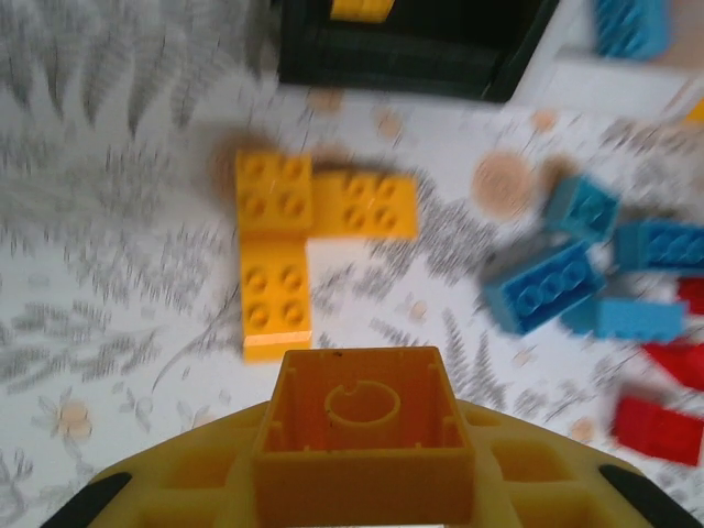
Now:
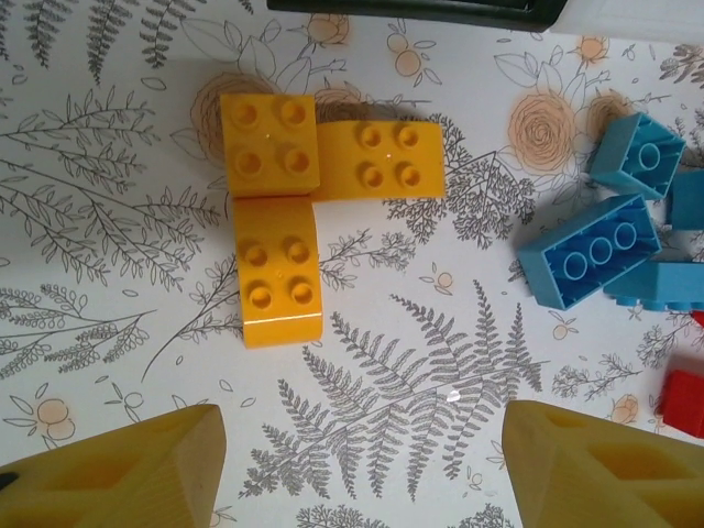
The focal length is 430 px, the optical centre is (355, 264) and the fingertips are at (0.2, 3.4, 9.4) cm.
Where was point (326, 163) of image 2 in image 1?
[318, 208]
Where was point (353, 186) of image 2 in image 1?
[341, 227]
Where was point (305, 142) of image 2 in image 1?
[301, 190]
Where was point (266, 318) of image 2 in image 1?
[264, 334]
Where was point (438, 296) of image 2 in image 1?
[413, 322]
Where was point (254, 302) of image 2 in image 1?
[254, 321]
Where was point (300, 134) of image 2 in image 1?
[298, 184]
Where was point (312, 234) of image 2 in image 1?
[305, 266]
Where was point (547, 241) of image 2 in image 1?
[505, 278]
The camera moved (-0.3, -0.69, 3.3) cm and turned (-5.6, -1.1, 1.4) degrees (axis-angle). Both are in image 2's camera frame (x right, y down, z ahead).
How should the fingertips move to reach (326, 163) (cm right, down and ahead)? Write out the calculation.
Same point in image 1: (318, 208)
Lens distortion: small
Without the rotation = (318, 208) rotated by (5.6, 1.1, -1.4) degrees = (324, 166)
Parallax in y = 166 - 163 = 3 px, too small to triangulate
Depth ≈ 17.4 cm
Right of the camera = (x - centre x) · depth / focal length = (326 - 355) · 17.4 / 430 = -1.2 cm
Down from the camera = (y - centre y) · depth / focal length = (163 - 264) · 17.4 / 430 = -4.1 cm
From the fingertips = (right, down, depth) - fingertips = (-1.2, -4.1, 17.4) - (0.2, 3.4, 9.4) = (-1.4, -7.5, 8.0) cm
Is that point where the fingertips would close? no
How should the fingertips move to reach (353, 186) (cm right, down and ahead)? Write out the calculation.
Same point in image 1: (341, 227)
Lens distortion: small
Without the rotation = (341, 227) rotated by (5.6, 1.1, -1.4) degrees = (348, 184)
Parallax in x = 348 - 353 = -5 px, too small to triangulate
Depth ≈ 17.4 cm
Right of the camera = (x - centre x) · depth / focal length = (353 - 355) · 17.4 / 430 = -0.1 cm
Down from the camera = (y - centre y) · depth / focal length = (186 - 264) · 17.4 / 430 = -3.2 cm
From the fingertips = (right, down, depth) - fingertips = (-0.1, -3.2, 17.4) - (0.2, 3.4, 9.4) = (-0.3, -6.6, 8.0) cm
Is that point where the fingertips would close? no
